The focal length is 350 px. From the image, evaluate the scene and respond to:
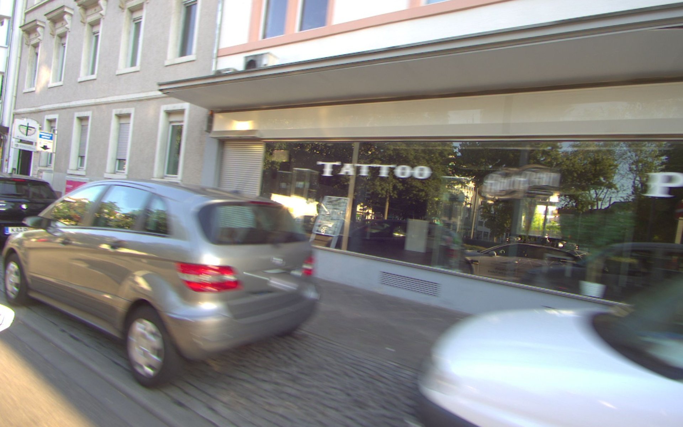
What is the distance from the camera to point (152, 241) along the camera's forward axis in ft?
9.45

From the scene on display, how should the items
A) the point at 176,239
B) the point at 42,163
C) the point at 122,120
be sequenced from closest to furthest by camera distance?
the point at 176,239, the point at 122,120, the point at 42,163

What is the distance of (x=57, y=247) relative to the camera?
3499 millimetres

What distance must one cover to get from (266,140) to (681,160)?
986cm

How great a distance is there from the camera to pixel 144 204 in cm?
319

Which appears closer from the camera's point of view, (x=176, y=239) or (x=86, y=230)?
(x=176, y=239)

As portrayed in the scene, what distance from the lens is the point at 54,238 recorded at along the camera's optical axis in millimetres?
3579

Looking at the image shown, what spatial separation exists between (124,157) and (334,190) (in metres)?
7.59

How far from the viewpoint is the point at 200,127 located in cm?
973

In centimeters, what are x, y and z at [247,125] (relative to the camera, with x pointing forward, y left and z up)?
(847, 232, 227)

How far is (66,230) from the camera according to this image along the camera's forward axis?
3485mm

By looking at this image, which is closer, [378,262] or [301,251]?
[301,251]

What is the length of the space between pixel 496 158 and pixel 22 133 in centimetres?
1883

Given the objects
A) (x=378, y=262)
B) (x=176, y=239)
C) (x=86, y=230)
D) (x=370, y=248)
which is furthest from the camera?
(x=370, y=248)

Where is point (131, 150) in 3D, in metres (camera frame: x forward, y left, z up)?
(11.54, 6.97, 2.30)

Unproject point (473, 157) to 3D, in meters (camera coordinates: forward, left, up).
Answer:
(10.92, -4.06, 1.96)

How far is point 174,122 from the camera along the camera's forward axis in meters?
10.7

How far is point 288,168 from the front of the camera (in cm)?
1002

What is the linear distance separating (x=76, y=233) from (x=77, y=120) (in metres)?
13.5

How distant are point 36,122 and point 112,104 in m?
6.67

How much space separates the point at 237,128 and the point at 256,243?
20.1ft

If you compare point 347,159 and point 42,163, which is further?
point 42,163

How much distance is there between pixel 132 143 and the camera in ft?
37.8
